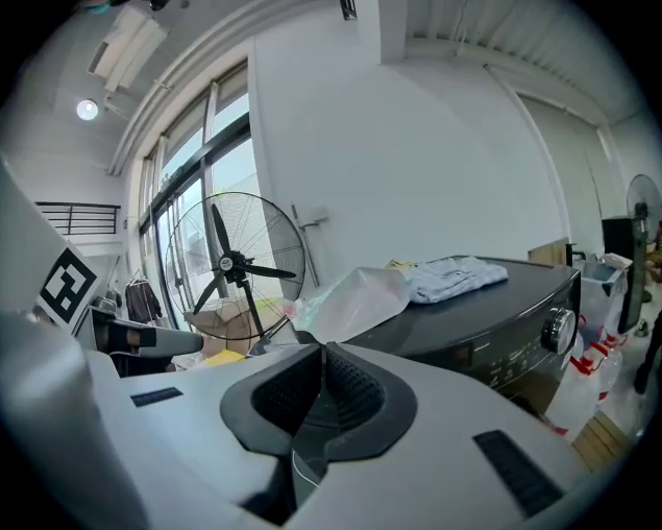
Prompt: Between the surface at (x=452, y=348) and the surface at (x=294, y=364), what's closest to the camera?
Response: the surface at (x=294, y=364)

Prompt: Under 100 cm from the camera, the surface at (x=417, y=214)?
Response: yep

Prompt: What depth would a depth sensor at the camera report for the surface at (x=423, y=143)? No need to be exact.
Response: 72 cm

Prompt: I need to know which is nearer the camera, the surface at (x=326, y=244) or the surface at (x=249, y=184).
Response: the surface at (x=326, y=244)

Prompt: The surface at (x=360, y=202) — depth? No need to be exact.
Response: 84 cm

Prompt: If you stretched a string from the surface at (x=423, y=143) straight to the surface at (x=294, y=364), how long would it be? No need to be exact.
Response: 116 cm

